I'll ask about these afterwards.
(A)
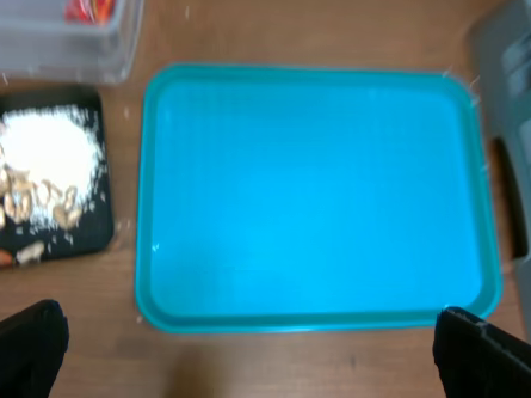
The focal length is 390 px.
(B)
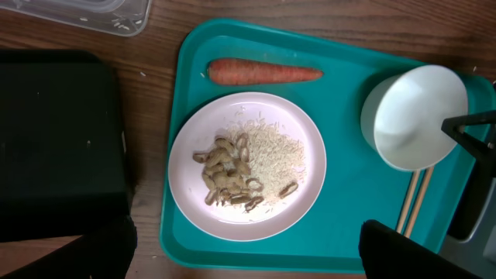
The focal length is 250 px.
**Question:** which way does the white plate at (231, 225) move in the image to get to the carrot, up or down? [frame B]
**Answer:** up

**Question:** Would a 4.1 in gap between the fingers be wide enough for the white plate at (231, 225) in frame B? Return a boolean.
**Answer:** false

